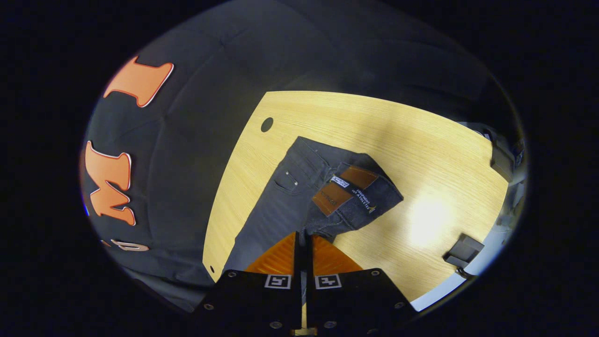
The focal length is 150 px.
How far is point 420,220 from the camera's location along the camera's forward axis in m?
0.158

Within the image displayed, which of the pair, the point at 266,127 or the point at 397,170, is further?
the point at 266,127

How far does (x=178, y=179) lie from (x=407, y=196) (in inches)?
25.60

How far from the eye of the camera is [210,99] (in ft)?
1.212

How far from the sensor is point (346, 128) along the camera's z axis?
27.4cm

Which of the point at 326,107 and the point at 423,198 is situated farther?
the point at 326,107

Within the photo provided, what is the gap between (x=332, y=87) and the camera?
0.607 metres

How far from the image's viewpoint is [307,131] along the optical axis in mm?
332

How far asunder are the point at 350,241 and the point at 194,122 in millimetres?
555

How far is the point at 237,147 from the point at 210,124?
0.144m

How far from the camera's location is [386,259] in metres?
0.170

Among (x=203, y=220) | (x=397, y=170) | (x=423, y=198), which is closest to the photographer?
(x=423, y=198)

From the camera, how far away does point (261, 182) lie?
38.2 cm

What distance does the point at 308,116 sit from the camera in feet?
1.121

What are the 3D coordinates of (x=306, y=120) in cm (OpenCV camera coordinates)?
(1.5, -14.3, 34.2)

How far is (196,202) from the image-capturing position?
50.9 cm

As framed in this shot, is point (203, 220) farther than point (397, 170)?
Yes

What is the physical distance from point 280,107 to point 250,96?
0.537 ft

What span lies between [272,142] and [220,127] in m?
0.230

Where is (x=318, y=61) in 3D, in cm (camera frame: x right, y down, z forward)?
(7.9, -55.3, 48.5)

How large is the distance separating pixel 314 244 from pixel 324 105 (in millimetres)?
329

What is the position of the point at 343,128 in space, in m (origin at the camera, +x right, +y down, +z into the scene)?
(0.085, -0.100, 0.279)

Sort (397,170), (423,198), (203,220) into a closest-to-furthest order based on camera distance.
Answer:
(423,198) → (397,170) → (203,220)
